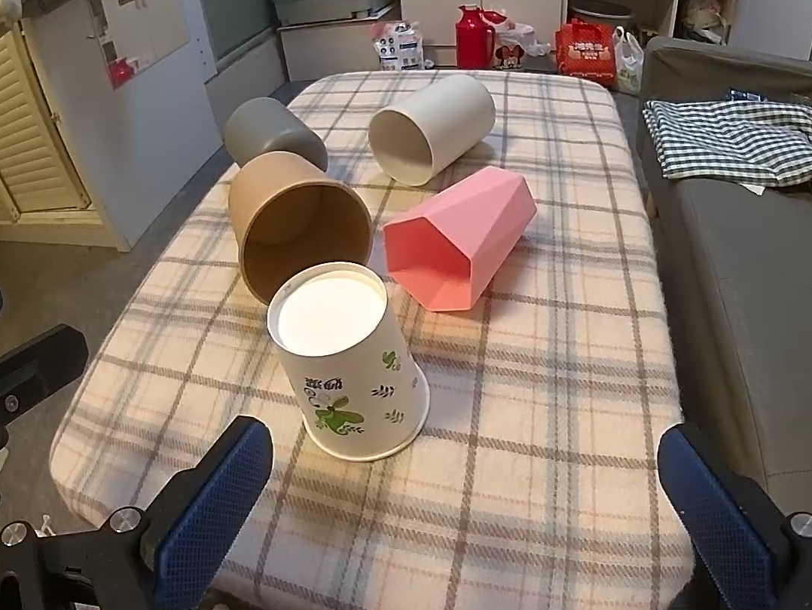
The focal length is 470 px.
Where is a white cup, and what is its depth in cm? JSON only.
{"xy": [428, 129], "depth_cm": 33.7}
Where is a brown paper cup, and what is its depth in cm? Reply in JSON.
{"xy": [298, 227], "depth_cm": 32.0}
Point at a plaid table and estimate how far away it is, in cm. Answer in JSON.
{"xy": [542, 461], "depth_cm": 21.9}
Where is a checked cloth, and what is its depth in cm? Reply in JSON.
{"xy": [760, 145], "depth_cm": 75.6}
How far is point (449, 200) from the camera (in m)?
0.264
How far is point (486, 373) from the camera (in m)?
0.257
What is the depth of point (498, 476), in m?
0.214
